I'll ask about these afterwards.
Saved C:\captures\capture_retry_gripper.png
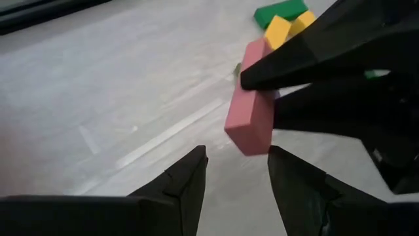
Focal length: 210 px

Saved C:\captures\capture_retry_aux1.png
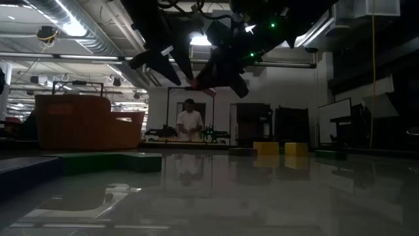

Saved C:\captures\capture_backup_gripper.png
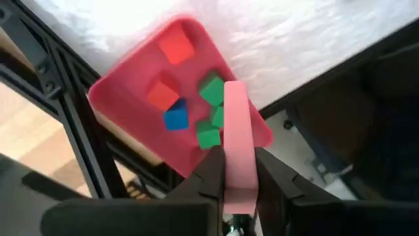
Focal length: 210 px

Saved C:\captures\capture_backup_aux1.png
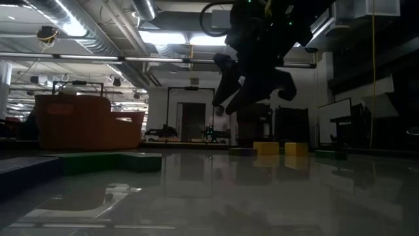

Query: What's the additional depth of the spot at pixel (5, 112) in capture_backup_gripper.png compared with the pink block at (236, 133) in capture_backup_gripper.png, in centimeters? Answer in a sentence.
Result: Relative to the pink block at (236, 133) in capture_backup_gripper.png, the spot at pixel (5, 112) in capture_backup_gripper.png is further back by 16.4cm.
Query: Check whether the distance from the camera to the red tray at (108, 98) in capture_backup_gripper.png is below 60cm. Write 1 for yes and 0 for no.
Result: 1
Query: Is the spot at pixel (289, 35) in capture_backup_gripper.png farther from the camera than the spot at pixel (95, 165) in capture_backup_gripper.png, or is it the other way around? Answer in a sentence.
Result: Checking the spot at pixel (289, 35) in capture_backup_gripper.png against the spot at pixel (95, 165) in capture_backup_gripper.png, the farther from the camera turns out to be the spot at pixel (289, 35) in capture_backup_gripper.png.
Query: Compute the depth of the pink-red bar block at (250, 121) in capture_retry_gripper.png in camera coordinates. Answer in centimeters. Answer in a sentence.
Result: Looking through the camera, the pink-red bar block at (250, 121) in capture_retry_gripper.png is about 9.3cm away.
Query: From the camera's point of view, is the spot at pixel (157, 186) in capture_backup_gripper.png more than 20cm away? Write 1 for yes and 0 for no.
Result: 1
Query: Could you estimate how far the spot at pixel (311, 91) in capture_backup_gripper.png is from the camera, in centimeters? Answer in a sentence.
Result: Along the camera's viewing axis, the spot at pixel (311, 91) in capture_backup_gripper.png is 31.8cm out.
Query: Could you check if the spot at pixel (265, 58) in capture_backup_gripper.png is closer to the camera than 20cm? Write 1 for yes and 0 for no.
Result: 0
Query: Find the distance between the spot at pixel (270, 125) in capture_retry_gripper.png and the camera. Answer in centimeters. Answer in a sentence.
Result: Measured from the camera, the spot at pixel (270, 125) in capture_retry_gripper.png is 10.8cm away.
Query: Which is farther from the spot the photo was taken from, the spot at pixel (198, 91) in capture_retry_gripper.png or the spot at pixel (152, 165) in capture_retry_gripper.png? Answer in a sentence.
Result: Looking at the spot at pixel (198, 91) in capture_retry_gripper.png and the spot at pixel (152, 165) in capture_retry_gripper.png, the one further back is the spot at pixel (198, 91) in capture_retry_gripper.png.
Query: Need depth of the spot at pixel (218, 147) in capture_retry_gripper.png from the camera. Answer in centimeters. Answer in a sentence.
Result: The distance between the camera and the spot at pixel (218, 147) in capture_retry_gripper.png comes out to 27.2cm.
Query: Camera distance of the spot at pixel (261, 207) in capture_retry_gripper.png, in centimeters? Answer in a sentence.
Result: Seen from the camera, the spot at pixel (261, 207) in capture_retry_gripper.png lies at a depth of 25.9cm.
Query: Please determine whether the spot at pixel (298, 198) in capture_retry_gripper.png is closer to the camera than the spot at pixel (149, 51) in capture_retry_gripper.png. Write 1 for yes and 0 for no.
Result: 1
